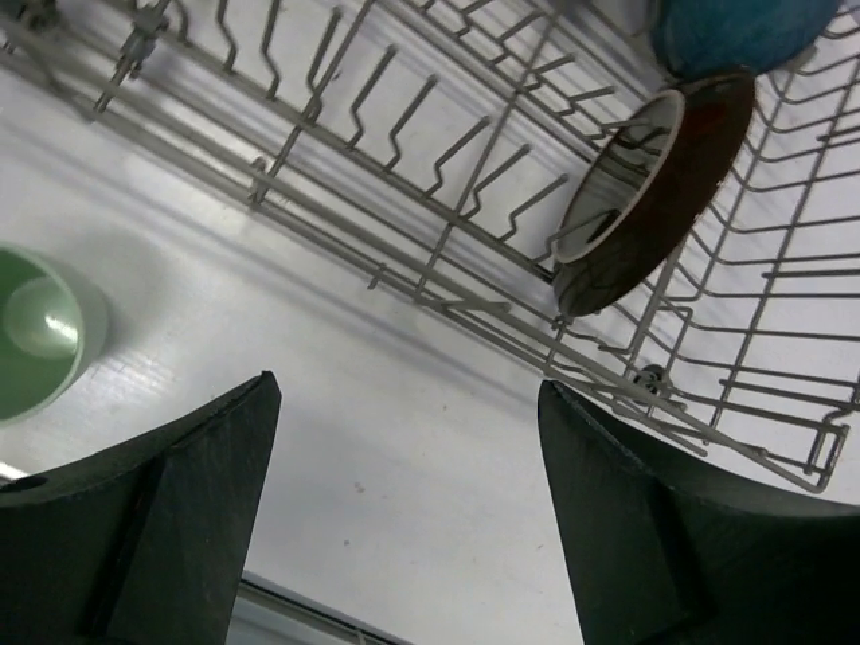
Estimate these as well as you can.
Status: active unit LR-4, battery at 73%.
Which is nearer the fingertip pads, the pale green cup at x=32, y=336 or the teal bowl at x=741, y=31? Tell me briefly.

Closer one's the pale green cup.

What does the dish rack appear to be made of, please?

Metal wire, it seems.

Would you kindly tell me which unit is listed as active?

LR-4

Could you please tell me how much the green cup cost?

Sorry, the photo can't show its price.

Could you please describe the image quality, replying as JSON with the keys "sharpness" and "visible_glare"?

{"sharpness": "somewhat soft", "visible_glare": true}

